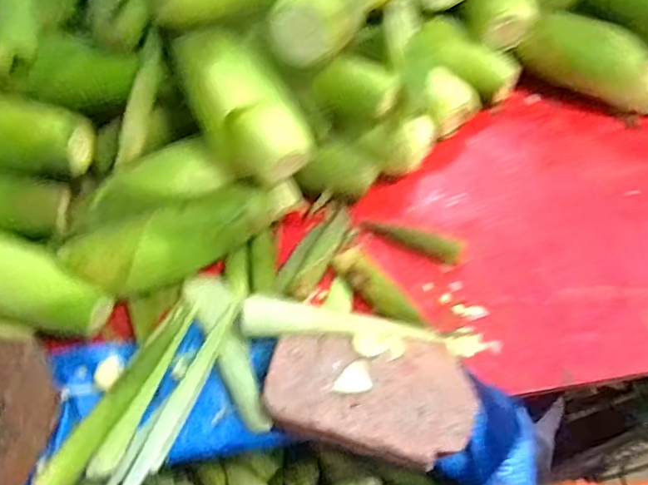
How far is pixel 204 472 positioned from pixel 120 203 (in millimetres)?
323

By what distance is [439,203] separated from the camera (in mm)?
644

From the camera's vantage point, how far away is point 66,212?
1.872 ft

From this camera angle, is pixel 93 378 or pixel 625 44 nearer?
pixel 93 378

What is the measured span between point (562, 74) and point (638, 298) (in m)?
0.313

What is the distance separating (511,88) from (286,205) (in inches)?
13.70

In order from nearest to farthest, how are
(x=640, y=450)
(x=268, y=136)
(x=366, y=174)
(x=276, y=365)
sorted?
(x=276, y=365), (x=268, y=136), (x=366, y=174), (x=640, y=450)

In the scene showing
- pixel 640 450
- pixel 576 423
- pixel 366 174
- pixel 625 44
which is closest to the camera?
pixel 366 174

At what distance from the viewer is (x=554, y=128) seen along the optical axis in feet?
2.337

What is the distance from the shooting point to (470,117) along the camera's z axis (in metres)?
0.682

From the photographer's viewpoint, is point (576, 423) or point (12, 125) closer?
point (12, 125)

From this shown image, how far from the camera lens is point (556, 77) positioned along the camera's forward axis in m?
0.744

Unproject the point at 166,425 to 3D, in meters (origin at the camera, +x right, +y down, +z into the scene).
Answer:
(-0.143, 0.167, 0.492)

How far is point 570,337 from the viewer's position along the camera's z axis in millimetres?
556

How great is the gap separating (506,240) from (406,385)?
0.234 m

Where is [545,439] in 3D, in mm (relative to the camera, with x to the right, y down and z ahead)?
(409, 366, 1031)

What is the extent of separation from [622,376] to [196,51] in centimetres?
51.2

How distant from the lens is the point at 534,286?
0.587 meters

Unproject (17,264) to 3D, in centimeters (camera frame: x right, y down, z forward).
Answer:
(-28.8, 2.0, 50.9)

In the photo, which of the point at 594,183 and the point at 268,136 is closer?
the point at 268,136

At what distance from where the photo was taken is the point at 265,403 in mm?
473

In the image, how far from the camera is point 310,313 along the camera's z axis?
513mm

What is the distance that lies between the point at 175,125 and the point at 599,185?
0.490 metres
